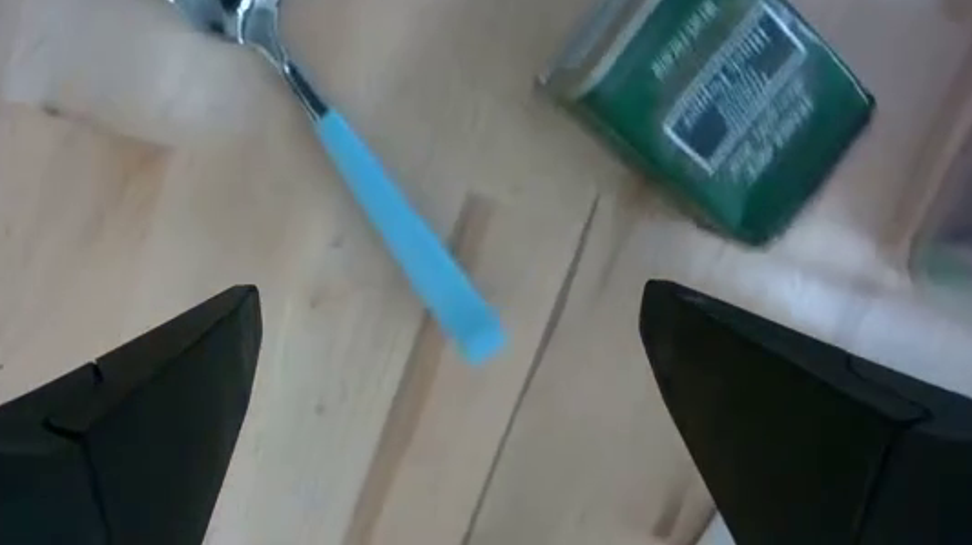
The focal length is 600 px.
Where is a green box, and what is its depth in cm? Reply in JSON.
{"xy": [712, 73], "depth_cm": 16.0}
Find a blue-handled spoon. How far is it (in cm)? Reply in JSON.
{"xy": [358, 190], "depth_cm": 17.3}
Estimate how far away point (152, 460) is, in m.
0.071
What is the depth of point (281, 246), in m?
0.178
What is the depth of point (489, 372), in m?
0.203
